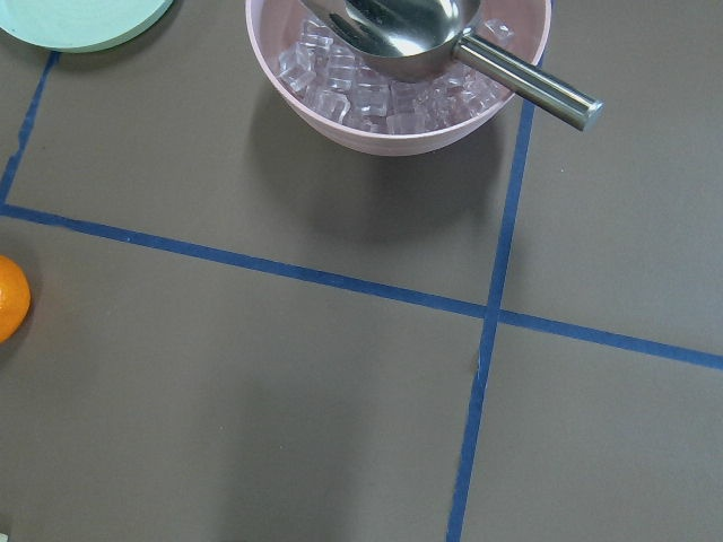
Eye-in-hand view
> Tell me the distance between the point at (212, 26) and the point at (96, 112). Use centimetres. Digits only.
12.2
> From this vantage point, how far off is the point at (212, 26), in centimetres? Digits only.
44.6
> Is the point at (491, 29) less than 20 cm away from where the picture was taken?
Nope.
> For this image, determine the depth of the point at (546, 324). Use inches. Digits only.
15.4
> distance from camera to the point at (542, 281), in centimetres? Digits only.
39.7
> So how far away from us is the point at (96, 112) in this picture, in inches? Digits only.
17.0
